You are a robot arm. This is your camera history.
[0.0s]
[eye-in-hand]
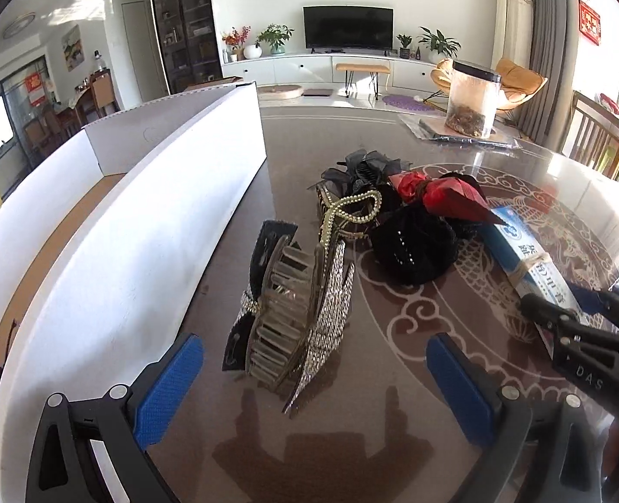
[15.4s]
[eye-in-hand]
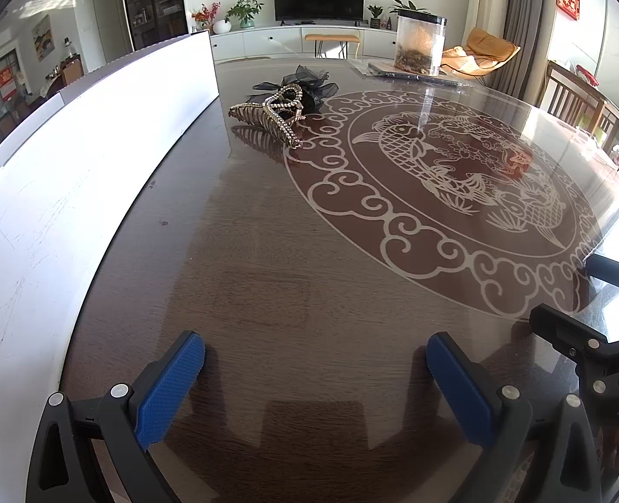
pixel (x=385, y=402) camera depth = 10.0 cm
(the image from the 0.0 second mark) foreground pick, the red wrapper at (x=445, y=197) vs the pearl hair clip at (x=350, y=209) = the red wrapper
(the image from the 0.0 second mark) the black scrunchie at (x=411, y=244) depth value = 18.4 cm
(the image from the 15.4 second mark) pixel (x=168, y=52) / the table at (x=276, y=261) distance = 23.6 cm
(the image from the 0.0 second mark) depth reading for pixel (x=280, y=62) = 221.7 cm
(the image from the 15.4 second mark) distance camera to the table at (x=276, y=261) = 14.7 cm
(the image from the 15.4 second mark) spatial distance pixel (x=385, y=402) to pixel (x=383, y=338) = 3.1 cm
